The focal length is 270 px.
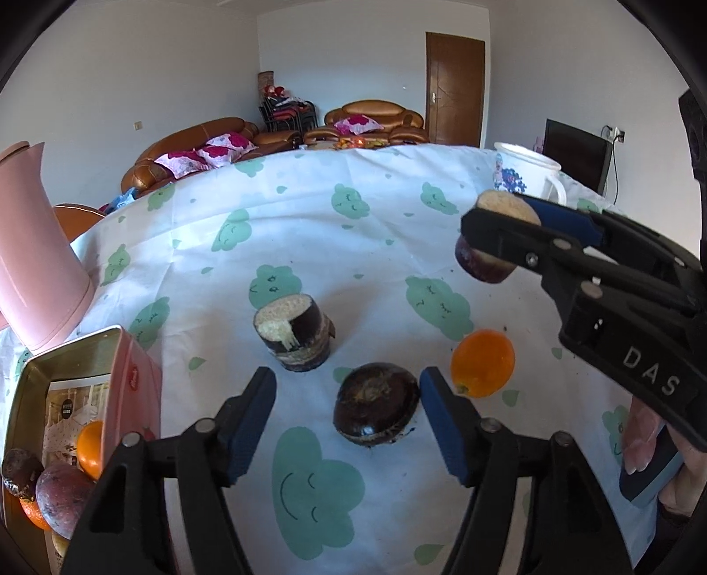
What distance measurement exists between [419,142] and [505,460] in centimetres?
342.6

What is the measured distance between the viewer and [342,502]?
97 mm

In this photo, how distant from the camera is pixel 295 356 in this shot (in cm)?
14.4

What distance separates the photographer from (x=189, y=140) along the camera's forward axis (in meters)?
2.096

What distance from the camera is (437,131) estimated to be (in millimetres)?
3520

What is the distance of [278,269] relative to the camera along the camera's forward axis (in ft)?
0.766

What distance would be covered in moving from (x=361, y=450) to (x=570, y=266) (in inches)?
4.76

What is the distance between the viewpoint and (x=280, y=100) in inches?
123.91

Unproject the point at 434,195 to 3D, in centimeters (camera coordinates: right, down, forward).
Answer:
(11.3, -13.0, 35.4)

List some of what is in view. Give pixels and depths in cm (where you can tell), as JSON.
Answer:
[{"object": "cloud-print tablecloth", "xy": [318, 230], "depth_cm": 27.9}, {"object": "orange", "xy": [482, 362], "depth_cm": 12.6}, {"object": "pink tin box", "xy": [65, 367]}]

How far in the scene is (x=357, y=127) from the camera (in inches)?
113.88

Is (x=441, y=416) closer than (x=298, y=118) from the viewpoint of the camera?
Yes

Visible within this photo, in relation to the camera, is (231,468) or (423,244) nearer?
(231,468)

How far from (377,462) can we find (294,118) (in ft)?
13.234

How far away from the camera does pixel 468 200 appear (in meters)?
0.354

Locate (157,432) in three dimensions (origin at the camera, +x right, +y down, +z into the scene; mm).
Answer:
(-117, 85, 113)

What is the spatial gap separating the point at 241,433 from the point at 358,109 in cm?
394.4

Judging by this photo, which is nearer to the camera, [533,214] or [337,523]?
[337,523]
